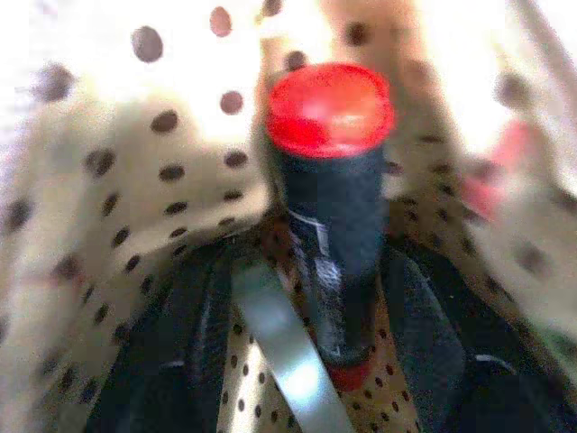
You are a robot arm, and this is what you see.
<question>How far into the scene is the marker located at 329,207, counting from the camera (cm)?</question>
<answer>7.0</answer>
<question>Between the marker located at 329,207 and point 360,202, how far is it (cm)?</question>
<answer>0.6</answer>
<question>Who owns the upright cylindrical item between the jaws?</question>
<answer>Can't tell from the photo.</answer>
<question>Along the viewing direction, how far away is point 195,80 (cm)?</question>
<answer>6.2</answer>
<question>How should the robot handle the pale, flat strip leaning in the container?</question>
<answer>Grip it gently by its edges.</answer>
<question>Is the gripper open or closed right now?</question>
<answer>It looks open.</answer>
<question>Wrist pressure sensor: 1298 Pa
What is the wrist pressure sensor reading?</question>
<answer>1298 Pa</answer>
